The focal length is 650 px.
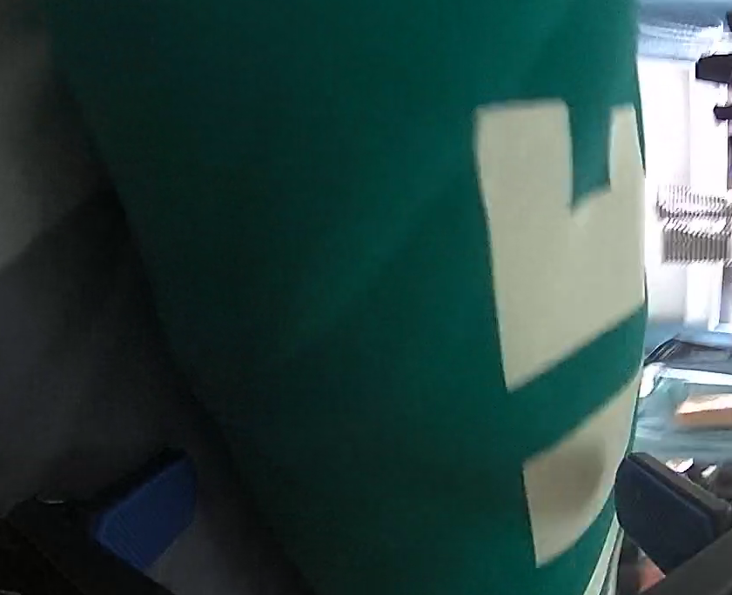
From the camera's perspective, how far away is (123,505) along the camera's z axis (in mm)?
100

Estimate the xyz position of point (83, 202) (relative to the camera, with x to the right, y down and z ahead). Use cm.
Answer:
(-5.6, -1.9, 12.0)

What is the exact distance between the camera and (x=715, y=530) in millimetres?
90

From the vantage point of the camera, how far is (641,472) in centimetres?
12.2

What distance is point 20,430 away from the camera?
106 mm

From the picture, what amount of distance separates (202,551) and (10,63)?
120mm

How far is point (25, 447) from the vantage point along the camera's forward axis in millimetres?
107

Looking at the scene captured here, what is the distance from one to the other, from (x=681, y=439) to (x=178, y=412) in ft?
5.663

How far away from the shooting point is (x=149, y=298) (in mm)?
138

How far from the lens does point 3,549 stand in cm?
7.9

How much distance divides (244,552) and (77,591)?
10.3 cm

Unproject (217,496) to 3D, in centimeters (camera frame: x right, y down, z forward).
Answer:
(-3.8, 5.0, 15.8)

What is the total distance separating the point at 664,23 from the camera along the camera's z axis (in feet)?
4.211

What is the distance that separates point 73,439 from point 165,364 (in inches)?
1.21

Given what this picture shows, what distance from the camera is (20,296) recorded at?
107mm

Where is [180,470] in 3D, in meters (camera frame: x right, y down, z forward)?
(-0.039, 0.035, 0.129)

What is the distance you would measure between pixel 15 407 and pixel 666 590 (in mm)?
108

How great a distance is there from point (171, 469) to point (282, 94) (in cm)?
7.7
